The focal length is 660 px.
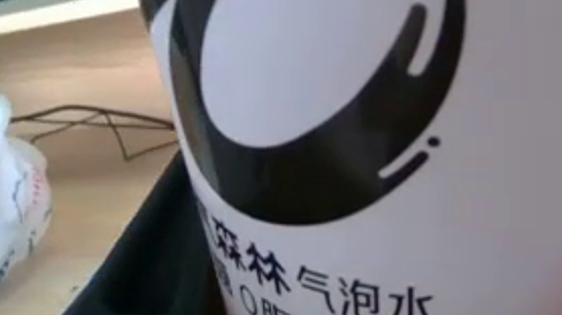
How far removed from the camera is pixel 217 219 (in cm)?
7.8

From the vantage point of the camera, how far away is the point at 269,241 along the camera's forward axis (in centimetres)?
7.2

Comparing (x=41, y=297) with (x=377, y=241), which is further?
(x=41, y=297)

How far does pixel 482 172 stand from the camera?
0.059m

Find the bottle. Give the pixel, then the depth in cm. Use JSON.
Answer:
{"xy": [447, 97], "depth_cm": 5.6}

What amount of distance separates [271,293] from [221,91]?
25 mm

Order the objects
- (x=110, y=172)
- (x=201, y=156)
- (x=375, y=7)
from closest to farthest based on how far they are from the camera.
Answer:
(x=375, y=7) < (x=201, y=156) < (x=110, y=172)

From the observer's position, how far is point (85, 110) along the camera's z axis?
85.3cm

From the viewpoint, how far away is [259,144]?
0.066 metres

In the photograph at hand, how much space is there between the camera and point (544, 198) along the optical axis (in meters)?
0.060

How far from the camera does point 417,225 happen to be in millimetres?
63

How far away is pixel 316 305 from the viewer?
73mm

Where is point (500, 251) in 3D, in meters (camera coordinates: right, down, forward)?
(0.022, 0.009, 0.063)

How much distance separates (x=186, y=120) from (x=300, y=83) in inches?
0.72

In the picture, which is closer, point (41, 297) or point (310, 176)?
point (310, 176)

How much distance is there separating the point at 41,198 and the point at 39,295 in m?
0.090

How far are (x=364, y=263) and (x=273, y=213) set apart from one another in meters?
0.011

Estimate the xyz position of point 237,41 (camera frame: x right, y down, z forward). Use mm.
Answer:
(-4, -11, 61)
